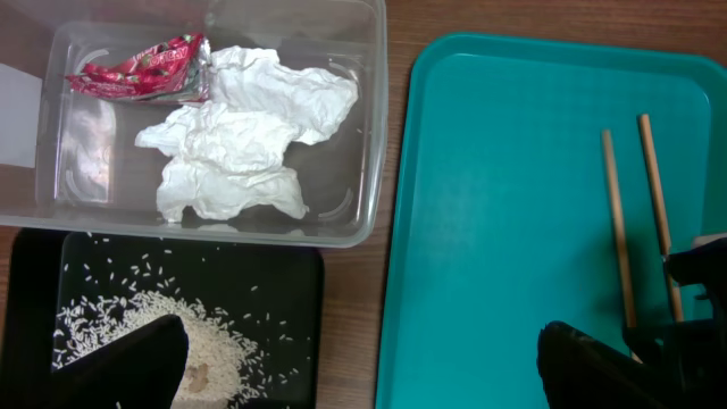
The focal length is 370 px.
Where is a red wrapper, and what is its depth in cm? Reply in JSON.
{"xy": [160, 75], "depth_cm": 31.8}
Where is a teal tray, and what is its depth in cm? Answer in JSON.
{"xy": [503, 267], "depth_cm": 34.8}
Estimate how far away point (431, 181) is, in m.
0.35
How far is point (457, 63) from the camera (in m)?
0.35
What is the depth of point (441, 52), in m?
0.35
